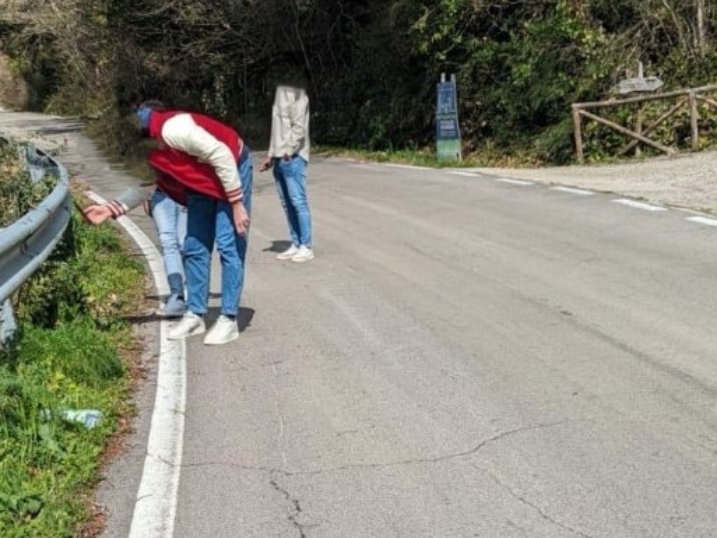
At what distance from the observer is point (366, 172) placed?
63.0 feet

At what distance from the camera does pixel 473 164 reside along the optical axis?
69.6 ft

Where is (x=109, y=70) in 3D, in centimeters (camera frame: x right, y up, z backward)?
(-963, 769, -3970)

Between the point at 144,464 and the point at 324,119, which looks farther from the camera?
the point at 324,119

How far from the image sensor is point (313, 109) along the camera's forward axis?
3044 centimetres

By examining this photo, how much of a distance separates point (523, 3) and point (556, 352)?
1770cm

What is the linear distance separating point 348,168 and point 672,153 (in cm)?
639

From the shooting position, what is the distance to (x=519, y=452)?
4658 millimetres

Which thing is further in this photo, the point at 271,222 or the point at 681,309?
the point at 271,222

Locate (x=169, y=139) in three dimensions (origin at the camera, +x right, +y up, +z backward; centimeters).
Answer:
(-122, 84, -661)

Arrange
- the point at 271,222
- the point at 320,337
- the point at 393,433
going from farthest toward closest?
the point at 271,222, the point at 320,337, the point at 393,433

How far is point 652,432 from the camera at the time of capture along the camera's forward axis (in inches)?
188

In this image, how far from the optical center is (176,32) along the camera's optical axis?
32.8 metres

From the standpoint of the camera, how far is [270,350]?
6737 mm

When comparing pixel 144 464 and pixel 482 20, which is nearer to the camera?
pixel 144 464

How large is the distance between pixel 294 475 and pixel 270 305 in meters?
3.65

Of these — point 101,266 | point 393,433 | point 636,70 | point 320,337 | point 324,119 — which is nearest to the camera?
point 393,433

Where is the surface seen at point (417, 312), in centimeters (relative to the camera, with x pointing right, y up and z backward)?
(43, -32, -749)

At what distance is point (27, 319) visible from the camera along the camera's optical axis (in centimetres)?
718

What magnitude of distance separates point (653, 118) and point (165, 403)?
51.8 ft

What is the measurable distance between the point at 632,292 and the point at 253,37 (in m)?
25.6

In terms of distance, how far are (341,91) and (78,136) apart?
38.0ft

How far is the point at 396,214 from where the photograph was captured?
1275cm
